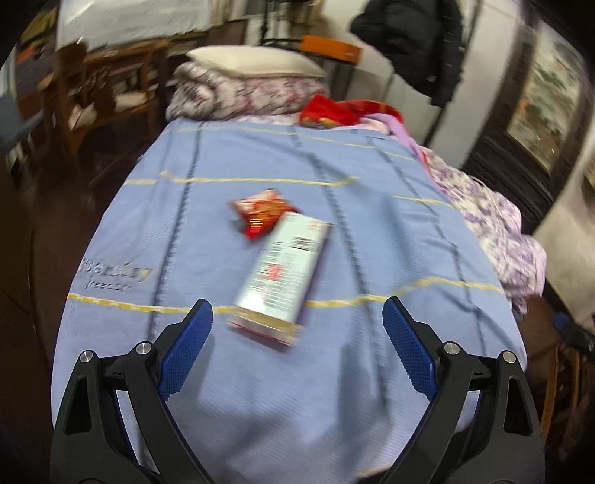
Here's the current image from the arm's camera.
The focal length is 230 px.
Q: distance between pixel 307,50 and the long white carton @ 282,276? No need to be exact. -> Roughly 156cm
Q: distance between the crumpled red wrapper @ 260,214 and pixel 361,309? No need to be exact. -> Roughly 11cm
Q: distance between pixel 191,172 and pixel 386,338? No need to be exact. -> Roughly 27cm
